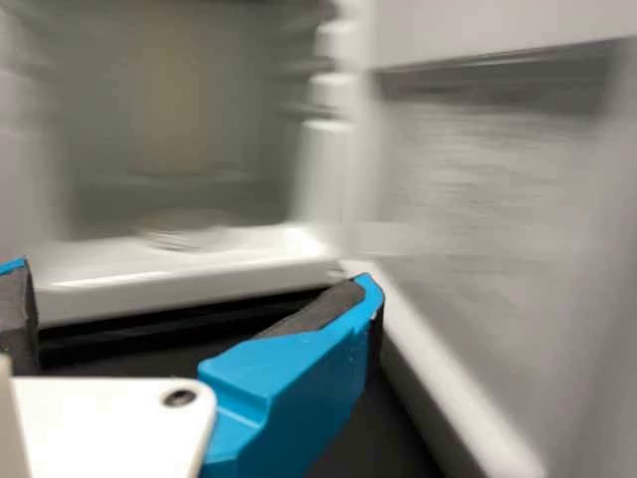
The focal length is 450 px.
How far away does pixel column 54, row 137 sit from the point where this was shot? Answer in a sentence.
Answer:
Pixel column 54, row 137 is at a depth of 30.3 cm.
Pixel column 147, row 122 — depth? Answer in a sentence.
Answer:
The distance between the lens and pixel column 147, row 122 is 31.7 cm.
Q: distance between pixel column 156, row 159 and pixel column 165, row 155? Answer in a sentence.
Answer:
Going straight from pixel column 156, row 159 to pixel column 165, row 155 covers 0.7 cm.
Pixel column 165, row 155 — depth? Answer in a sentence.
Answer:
Pixel column 165, row 155 has a depth from the camera of 32.8 cm.
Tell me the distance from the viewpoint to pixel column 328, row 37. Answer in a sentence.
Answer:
The range from the camera to pixel column 328, row 37 is 34.2 cm.
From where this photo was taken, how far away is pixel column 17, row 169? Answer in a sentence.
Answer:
Measured from the camera, pixel column 17, row 169 is 30.2 cm away.
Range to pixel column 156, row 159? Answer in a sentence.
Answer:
Measured from the camera, pixel column 156, row 159 is 32.7 cm away.
